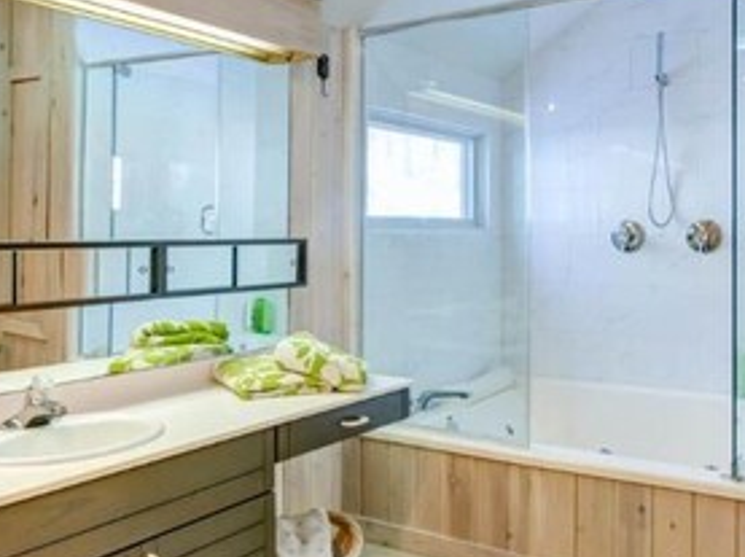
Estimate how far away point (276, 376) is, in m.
2.549
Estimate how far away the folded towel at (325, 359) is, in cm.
258.4
